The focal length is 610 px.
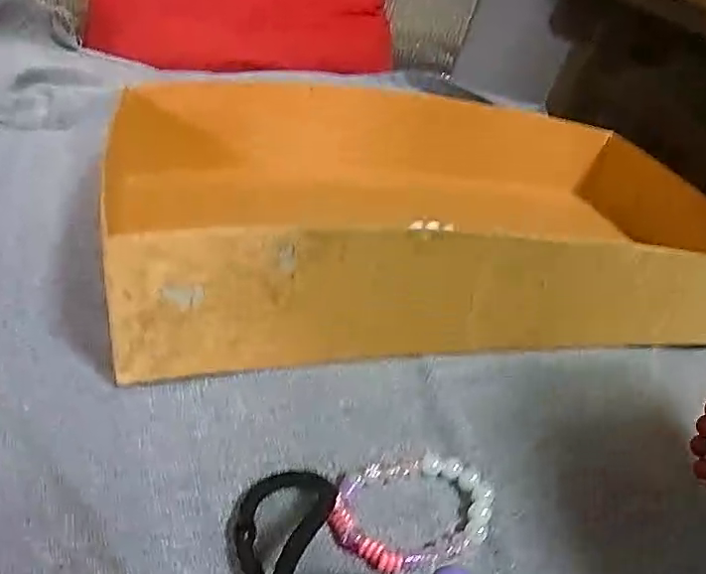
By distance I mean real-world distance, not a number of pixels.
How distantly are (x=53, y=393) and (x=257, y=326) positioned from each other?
3.30 inches

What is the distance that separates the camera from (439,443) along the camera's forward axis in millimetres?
219

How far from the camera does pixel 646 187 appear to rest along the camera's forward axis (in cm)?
42.0

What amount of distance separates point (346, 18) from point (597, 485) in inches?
27.57

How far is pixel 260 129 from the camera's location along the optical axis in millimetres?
379

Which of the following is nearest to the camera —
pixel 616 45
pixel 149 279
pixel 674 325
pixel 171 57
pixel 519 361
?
pixel 149 279

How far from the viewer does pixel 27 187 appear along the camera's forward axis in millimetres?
348

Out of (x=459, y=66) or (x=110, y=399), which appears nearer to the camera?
(x=110, y=399)

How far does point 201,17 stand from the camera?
0.684 m

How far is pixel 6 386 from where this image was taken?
8.32 inches

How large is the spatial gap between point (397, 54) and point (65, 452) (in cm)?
94.9

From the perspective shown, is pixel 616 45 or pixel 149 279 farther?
pixel 616 45

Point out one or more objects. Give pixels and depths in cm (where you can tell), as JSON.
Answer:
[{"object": "ring", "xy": [276, 564]}, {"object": "open orange box", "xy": [429, 295], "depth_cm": 23.7}]

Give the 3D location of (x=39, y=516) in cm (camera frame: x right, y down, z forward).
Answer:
(-10.4, 6.6, 16.9)

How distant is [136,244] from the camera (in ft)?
0.613

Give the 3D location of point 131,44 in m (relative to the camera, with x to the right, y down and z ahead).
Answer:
(-0.261, -0.301, 0.652)

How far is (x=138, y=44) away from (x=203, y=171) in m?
0.387

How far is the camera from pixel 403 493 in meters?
0.198
